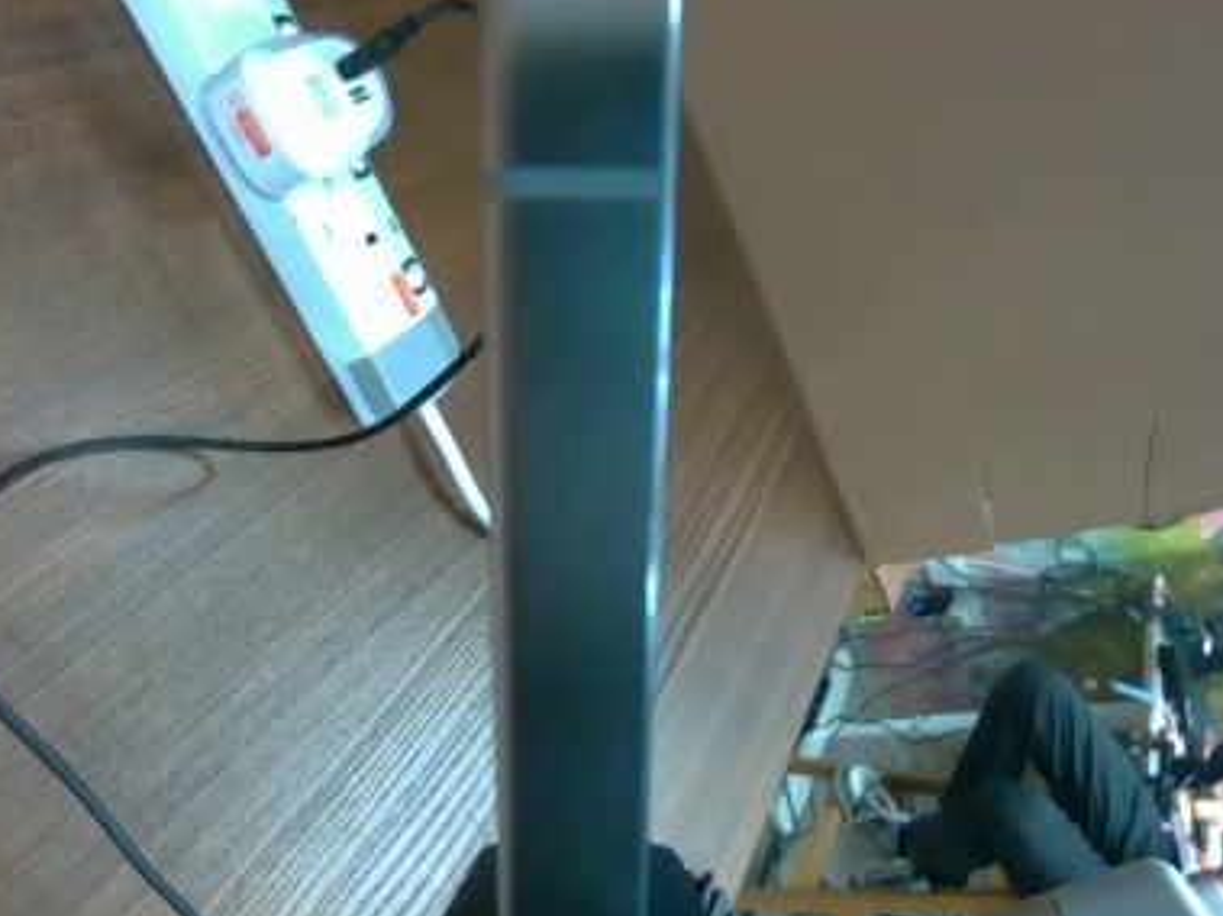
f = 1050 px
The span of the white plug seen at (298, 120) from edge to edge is 2 inches.
